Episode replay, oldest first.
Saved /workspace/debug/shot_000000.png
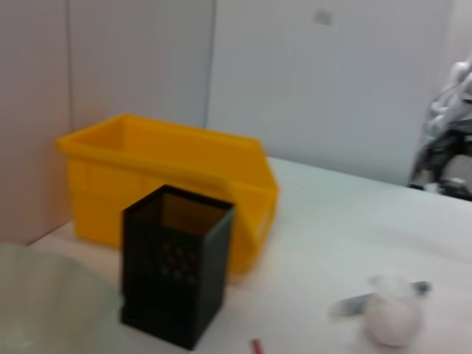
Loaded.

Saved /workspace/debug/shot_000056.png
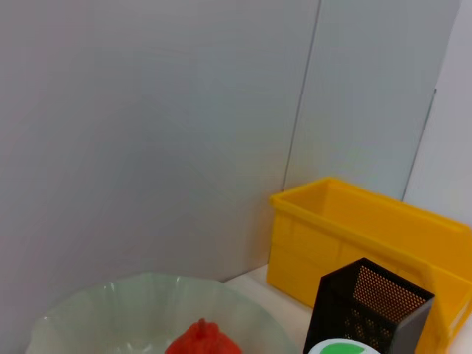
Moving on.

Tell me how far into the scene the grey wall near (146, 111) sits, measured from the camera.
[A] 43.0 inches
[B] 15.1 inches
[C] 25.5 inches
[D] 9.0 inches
[B]
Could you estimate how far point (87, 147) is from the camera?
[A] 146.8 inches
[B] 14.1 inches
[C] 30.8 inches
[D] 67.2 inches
[B]
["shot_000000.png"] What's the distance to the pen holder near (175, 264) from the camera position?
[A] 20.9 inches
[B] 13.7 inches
[B]
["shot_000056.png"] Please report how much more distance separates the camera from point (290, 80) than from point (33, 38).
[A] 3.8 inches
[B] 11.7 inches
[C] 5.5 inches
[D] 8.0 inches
[D]
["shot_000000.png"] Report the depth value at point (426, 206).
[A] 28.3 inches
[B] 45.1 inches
[A]
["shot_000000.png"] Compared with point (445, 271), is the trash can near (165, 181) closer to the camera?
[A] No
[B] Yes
[B]
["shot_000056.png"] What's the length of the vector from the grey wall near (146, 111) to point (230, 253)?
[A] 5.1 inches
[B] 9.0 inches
[B]
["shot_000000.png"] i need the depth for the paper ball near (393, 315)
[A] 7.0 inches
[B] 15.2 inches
[B]
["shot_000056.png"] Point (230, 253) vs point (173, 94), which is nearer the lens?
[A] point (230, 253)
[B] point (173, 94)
[B]
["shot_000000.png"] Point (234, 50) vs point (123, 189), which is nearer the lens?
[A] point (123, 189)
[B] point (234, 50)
[A]
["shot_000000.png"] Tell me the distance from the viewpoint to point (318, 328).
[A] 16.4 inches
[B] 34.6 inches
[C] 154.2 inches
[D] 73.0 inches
[A]
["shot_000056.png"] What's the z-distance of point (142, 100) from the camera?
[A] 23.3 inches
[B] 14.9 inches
[B]
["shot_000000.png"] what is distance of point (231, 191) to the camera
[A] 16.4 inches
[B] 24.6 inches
[A]
